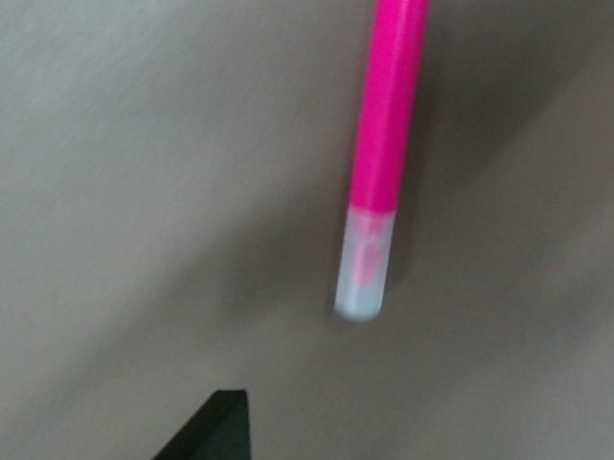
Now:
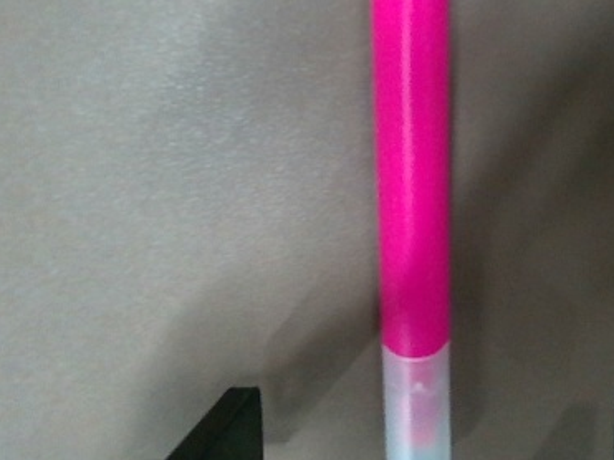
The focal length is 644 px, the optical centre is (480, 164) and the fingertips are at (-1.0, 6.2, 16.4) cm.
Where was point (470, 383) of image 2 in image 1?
[400, 256]
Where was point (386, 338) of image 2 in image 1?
[353, 198]
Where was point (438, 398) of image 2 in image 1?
[382, 251]
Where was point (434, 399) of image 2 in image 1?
[379, 251]
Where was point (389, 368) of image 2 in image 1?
[352, 221]
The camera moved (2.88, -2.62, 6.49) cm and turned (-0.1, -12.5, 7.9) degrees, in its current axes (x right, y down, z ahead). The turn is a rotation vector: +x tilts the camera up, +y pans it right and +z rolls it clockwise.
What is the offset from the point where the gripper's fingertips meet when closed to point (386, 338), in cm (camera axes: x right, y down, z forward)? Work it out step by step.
In image 1: (353, 198)
Lens distortion: small
With the camera's turn undone = (353, 198) rotated by (0.1, 12.5, -7.9) degrees = (500, 204)
Shift in y = 204 - 338 = -134 px
Pixels from centre = 204 - 164 = 40 px
Depth = (focal length * move down - pixels from centre * move ahead) / shift = (644 * (-2.62) - 40 * 6.49) / (-134) = (-1687.28 - 259.6) / (-134) = -1946.88 / (-134) = 14.5 cm
Right of the camera = (x - centre x) * depth / focal length = (386 - 480) * 14.5 / 644 = -2.1 cm
Down from the camera = (y - centre y) * depth / focal length = (338 - 164) * 14.5 / 644 = 3.9 cm
From the fingertips = (right, down, depth) - fingertips = (-2.1, 3.9, 14.5) - (-1.0, 6.2, 16.4) = (-1.1, -2.3, -1.9) cm
Would the fingertips close on that exact spot? no
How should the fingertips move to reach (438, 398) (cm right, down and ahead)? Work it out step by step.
In image 1: (382, 251)
Lens distortion: small
With the camera's turn undone = (382, 251) rotated by (0.1, 12.5, -7.9) degrees = (536, 252)
Shift in y = 252 - 398 = -146 px
Pixels from centre = 252 - 164 = 88 px
Depth = (focal length * move down - pixels from centre * move ahead) / shift = (644 * (-2.62) - 88 * 6.49) / (-146) = (-1687.28 - 571.12) / (-146) = -2258.4 / (-146) = 15.5 cm
Right of the camera = (x - centre x) * depth / focal length = (438 - 480) * 15.5 / 644 = -1.0 cm
Down from the camera = (y - centre y) * depth / focal length = (398 - 164) * 15.5 / 644 = 5.6 cm
From the fingertips = (right, down, depth) - fingertips = (-1.0, 5.6, 15.5) - (-1.0, 6.2, 16.4) = (0.0, -0.6, -0.9) cm
Would the fingertips close on that exact spot? yes
